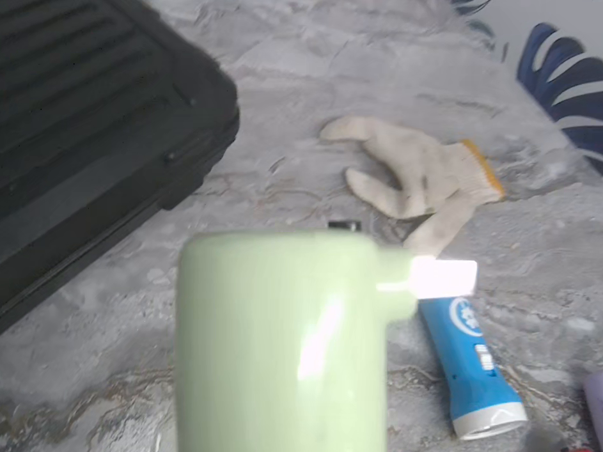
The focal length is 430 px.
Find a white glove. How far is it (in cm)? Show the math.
Position in the image: (446, 177)
Opposite edges: (368, 118), (464, 225)
Size in the image = √((464 − 368)² + (225 − 118)²) = 144 px
Physical size ≈ 12.9 cm
Distance from the camera = focal length × physical size ÷ size in the image = 430 × 12.9 ÷ 144 = 38.5 cm
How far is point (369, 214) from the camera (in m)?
0.386
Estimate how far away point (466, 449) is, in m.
0.314
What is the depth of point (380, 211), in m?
0.390
